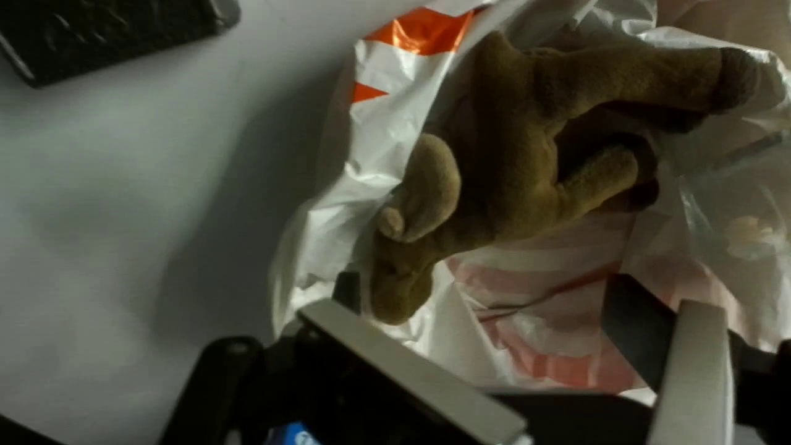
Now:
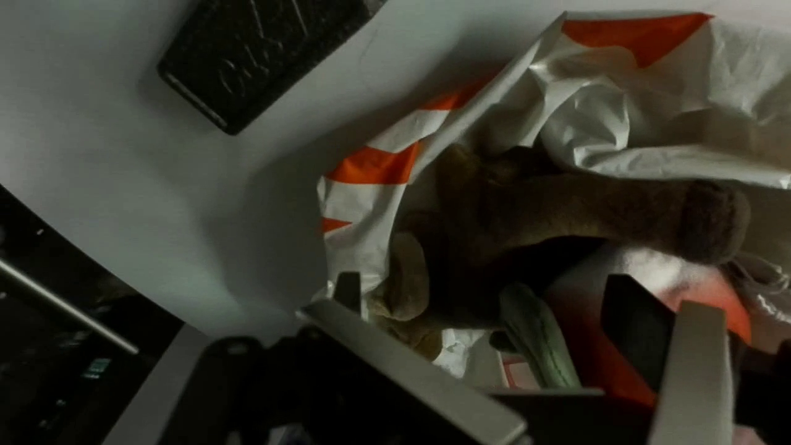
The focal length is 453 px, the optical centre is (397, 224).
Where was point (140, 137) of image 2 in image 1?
[41, 213]
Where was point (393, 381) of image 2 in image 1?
on the gripper
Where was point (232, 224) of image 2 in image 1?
[142, 292]
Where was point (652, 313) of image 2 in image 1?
on the gripper
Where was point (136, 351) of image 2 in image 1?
out of view
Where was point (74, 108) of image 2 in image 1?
out of view
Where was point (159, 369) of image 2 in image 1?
out of view
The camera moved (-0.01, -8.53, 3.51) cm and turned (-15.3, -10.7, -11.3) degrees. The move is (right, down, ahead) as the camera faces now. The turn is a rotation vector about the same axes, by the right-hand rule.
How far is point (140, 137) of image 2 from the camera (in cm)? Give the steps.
Same point in image 1: (41, 213)
Lens distortion: small
Corrected for the turn = (41, 213) rotated by (15.3, 10.7, 11.3) degrees = (165, 38)
Disparity in y = 38 - 137 = -99 px
Pixels from centre = 38 - 224 = -186 px
Depth = (focal length * move down - pixels from centre * move ahead) / disparity = (453 * (-8.53) - (-186) * 3.51) / (-99) = (-3864.09 - (-652.86)) / (-99) = -3211.23 / (-99) = 32.4 cm
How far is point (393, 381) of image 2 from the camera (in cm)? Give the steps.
Same point in image 1: it moves with the camera, so can't triangulate
Depth ≈ 8.7 cm
